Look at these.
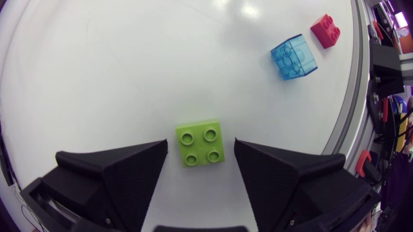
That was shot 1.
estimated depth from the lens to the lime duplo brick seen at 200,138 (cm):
10.0
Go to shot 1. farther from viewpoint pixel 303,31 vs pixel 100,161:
pixel 303,31
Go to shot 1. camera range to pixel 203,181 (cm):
12.3
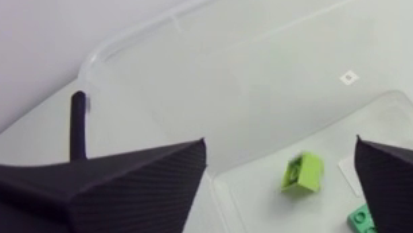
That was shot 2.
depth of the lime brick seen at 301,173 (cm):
24.6
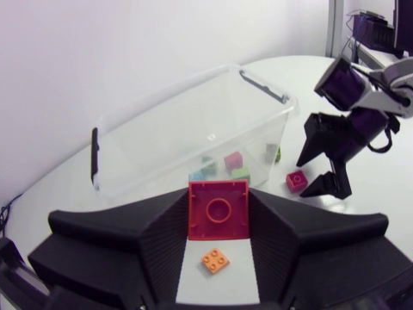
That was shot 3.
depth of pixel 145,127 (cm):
34.5
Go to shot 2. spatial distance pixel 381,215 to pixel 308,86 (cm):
18.4
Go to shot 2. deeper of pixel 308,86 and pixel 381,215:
pixel 308,86
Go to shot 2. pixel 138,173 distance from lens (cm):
7.0
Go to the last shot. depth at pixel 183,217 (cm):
8.7
